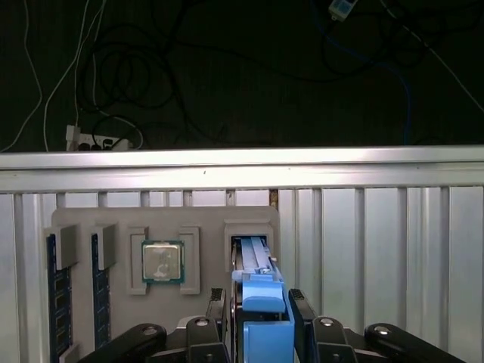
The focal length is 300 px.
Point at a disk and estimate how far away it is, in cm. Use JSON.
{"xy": [264, 285], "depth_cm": 12.8}
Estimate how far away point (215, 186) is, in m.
0.277
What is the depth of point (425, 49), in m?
1.102
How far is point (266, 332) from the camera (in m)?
0.116
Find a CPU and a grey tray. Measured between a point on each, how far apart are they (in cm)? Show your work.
CPU: at (162, 262), depth ≈ 25.8 cm
Grey tray: at (204, 219), depth ≈ 27.0 cm
Difference in the image plane ≈ 5.0 cm
Depth difference = 27.0 − 25.8 = 1.2 cm
Straight-line distance = √(difference in the image plane² + depth difference²) = √(5.0² + 1.2²) = 5.1 cm
